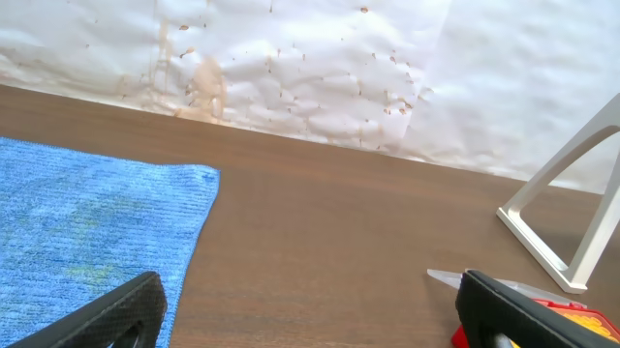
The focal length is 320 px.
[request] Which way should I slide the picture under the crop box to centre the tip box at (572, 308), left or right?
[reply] left
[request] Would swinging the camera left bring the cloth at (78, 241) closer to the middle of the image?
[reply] yes
